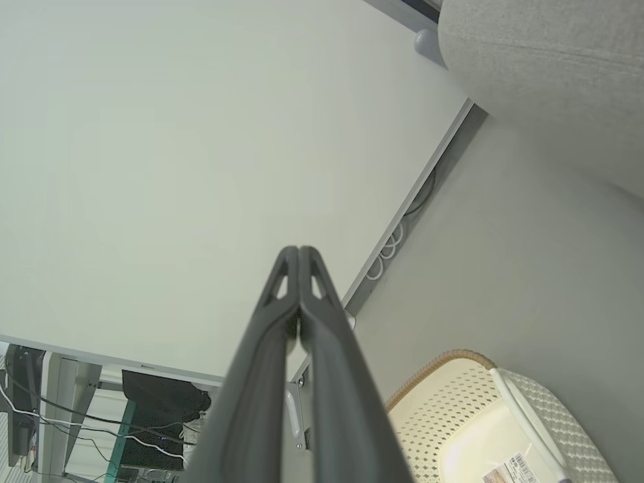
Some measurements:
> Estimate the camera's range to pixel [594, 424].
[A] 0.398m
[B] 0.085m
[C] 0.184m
A
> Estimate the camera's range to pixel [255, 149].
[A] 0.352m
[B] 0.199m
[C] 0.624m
C
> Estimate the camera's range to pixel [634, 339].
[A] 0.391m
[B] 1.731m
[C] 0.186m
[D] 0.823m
A
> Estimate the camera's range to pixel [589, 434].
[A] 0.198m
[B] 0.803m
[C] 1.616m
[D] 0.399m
D
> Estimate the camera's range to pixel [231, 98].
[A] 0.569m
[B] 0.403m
A
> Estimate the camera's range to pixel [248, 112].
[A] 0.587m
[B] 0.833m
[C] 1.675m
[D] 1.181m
A
